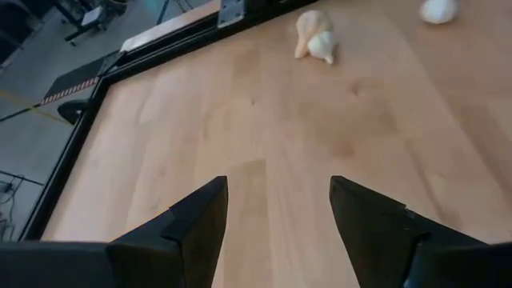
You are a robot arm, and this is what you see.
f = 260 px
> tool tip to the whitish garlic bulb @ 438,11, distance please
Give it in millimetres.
318 mm
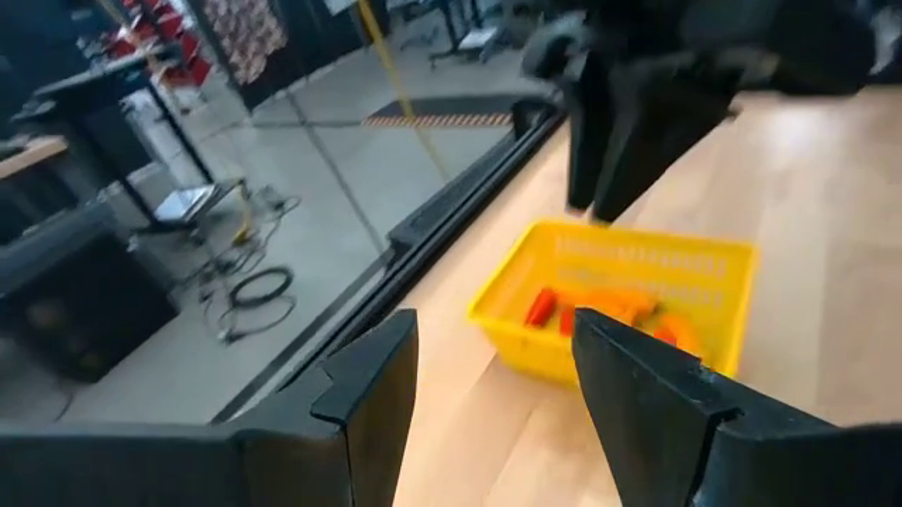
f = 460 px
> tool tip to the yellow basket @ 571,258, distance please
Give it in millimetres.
254 mm
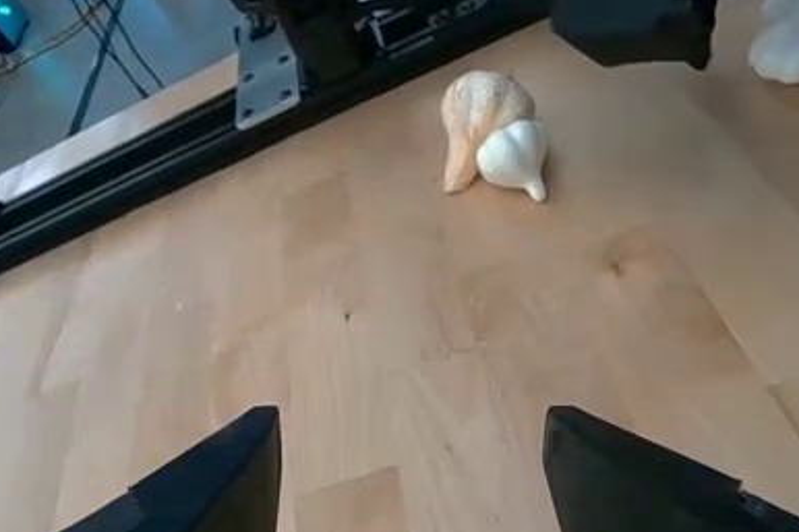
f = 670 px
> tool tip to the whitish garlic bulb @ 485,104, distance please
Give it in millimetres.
273 mm
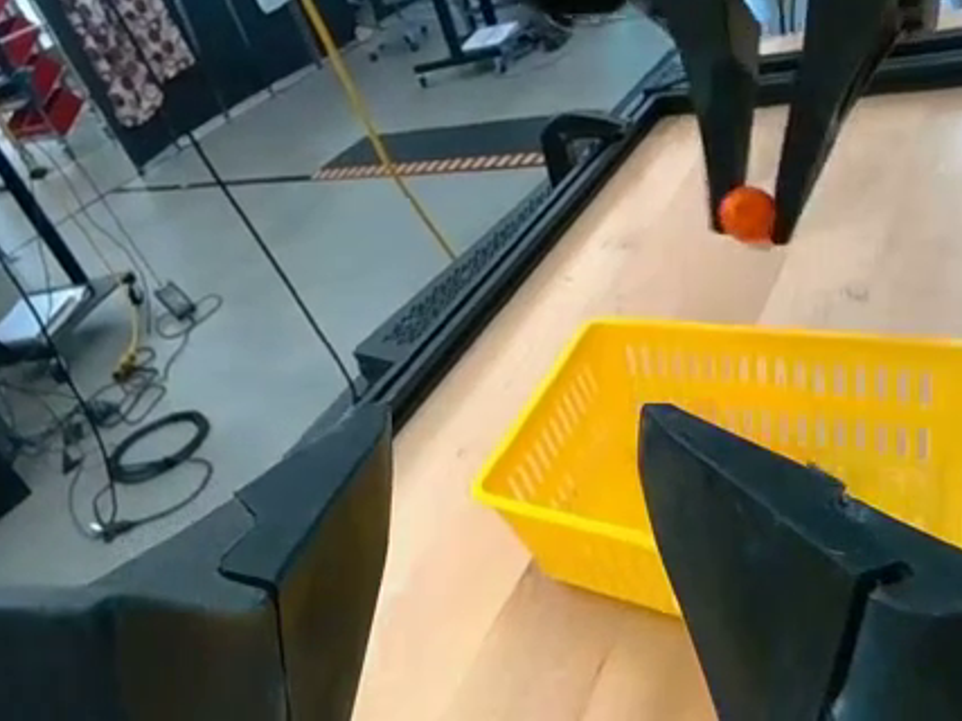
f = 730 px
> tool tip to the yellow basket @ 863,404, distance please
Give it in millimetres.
217 mm
